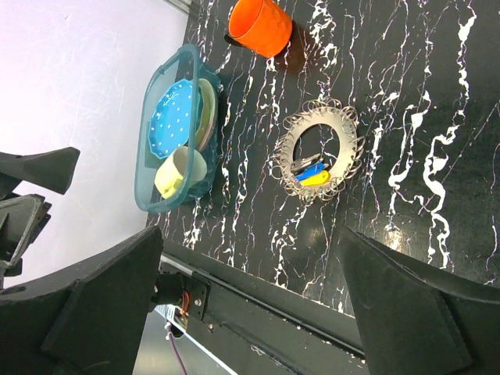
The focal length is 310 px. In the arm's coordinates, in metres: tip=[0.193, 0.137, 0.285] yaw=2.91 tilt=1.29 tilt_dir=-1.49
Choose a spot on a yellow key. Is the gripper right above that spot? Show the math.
Yellow key: pixel (322, 177)
Spot straight below the gripper: (435, 256)
Error right in the picture ≈ -0.128 m
Error up in the picture ≈ 0.120 m
Picture right, in the arm's axes = (cos(yaw), sin(yaw)) = (cos(2.91), sin(2.91)) = (-0.973, 0.230)
Picture up, in the arm's axes = (-sin(yaw), cos(yaw)) = (-0.230, -0.973)
Move = error right · picture right + error up · picture up = -0.128 · (-0.973, 0.230) + 0.120 · (-0.230, -0.973) = (0.097, -0.146) m
Goal = tip + move = (0.193, 0.137) + (0.097, -0.146) = (0.290, -0.009) m
Length of the move = √(0.097² + (-0.146)²) = 0.175 m
Lined up (within 0.02 m)? 0.175 ≥ 0.02, so no
